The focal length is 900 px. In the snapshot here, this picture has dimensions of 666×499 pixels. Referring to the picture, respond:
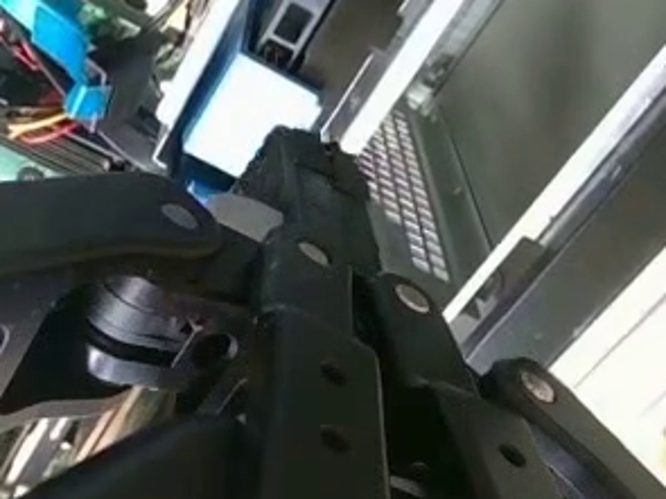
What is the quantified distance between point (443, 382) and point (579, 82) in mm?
164

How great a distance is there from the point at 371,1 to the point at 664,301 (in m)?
0.29

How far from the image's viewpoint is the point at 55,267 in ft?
0.30

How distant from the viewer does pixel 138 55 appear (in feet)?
0.49

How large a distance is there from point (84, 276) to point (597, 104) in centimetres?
17.4

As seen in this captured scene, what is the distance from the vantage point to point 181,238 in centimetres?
10.8

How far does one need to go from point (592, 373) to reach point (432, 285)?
23.3cm

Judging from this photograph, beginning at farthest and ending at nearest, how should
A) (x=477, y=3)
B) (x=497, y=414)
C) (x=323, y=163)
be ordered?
(x=477, y=3) > (x=323, y=163) > (x=497, y=414)

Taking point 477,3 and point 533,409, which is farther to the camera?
point 477,3

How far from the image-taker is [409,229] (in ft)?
0.86

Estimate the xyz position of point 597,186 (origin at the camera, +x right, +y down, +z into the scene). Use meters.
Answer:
(0.054, -0.013, 0.190)

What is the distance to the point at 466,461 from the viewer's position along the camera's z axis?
9.1 cm

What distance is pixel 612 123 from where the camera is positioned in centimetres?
18.5

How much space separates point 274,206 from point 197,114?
6.5 centimetres

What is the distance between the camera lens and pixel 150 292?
4.14 inches

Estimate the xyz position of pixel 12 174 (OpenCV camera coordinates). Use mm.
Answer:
(-130, -30, 354)

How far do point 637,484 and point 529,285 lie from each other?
9.6cm

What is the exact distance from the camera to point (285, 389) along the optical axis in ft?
0.28

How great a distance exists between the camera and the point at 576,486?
108 mm

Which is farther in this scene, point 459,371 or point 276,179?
point 276,179

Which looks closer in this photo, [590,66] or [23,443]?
[590,66]

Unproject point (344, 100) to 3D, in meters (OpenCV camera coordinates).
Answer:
(0.002, -0.032, 0.196)

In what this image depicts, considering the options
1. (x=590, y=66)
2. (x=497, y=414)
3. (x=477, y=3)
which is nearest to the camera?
(x=497, y=414)
